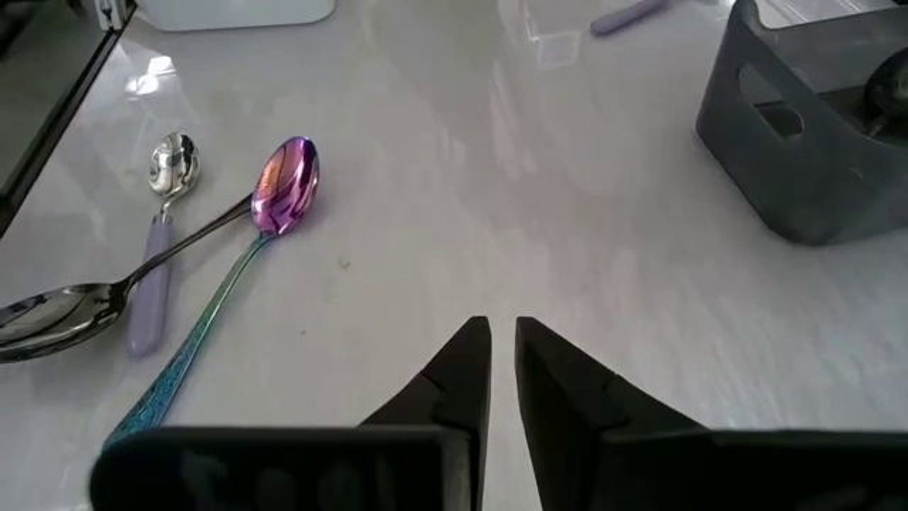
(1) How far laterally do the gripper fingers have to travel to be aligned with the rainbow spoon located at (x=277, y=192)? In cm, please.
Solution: 12.3 cm left
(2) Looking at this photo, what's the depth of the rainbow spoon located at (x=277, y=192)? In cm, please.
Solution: about 28.2 cm
